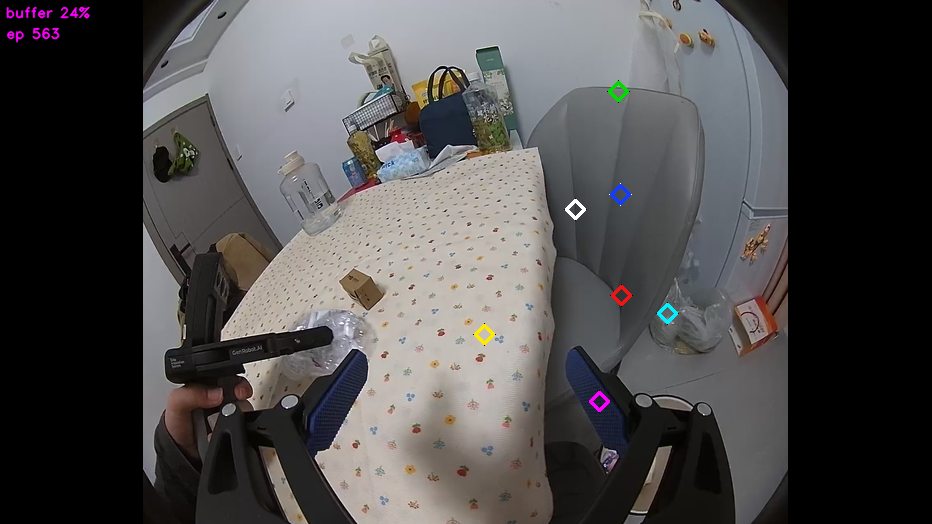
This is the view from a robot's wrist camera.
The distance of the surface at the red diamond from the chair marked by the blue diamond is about 219 millimetres.
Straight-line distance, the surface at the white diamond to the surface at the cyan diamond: 551 millimetres.
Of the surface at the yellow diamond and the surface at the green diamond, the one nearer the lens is the surface at the yellow diamond.
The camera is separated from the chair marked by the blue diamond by 438 millimetres.
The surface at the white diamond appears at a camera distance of 581 millimetres.
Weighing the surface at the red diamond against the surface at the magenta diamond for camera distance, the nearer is the surface at the magenta diamond.
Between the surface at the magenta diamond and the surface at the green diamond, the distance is 612 millimetres.
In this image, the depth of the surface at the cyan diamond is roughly 669 millimetres.
